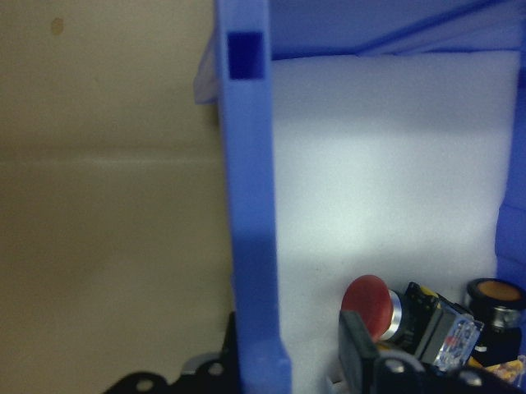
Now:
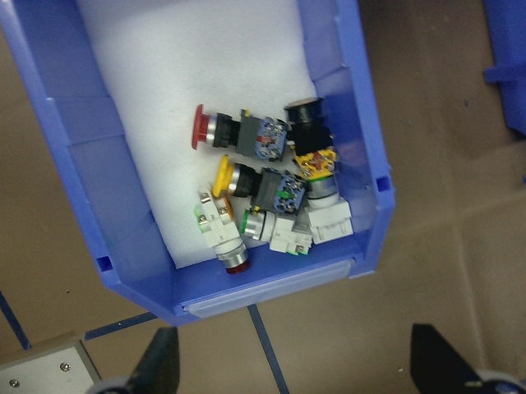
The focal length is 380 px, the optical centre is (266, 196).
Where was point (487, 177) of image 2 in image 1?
out of view
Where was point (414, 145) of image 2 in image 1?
out of view
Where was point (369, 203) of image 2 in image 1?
out of view
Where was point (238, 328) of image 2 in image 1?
out of view
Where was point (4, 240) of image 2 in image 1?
[1, 316]
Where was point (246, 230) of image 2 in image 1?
out of view
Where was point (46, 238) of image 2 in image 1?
[63, 330]
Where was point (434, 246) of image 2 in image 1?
out of view
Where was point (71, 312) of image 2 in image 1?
out of view
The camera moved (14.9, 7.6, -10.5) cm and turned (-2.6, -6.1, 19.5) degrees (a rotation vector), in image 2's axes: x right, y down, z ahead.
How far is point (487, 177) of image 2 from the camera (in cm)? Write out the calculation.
Same point in image 1: out of view, so can't triangulate
Depth by eye ≈ 39.9 cm
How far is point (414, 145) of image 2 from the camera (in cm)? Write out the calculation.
Same point in image 1: out of view, so can't triangulate
Depth by eye ≈ 38.7 cm
